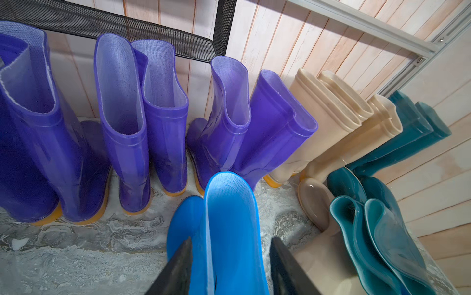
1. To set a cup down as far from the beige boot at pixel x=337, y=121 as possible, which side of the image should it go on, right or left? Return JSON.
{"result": "left"}
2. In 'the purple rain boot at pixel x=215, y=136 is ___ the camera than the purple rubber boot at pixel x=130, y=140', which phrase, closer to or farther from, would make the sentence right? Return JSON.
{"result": "farther from"}
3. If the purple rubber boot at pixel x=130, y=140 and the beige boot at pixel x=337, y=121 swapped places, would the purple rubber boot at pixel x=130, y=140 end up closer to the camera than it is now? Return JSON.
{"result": "no"}
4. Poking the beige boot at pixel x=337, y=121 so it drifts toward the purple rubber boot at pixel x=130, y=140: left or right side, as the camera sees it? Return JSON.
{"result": "right"}
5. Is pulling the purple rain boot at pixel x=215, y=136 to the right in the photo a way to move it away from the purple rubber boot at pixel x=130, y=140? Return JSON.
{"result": "yes"}
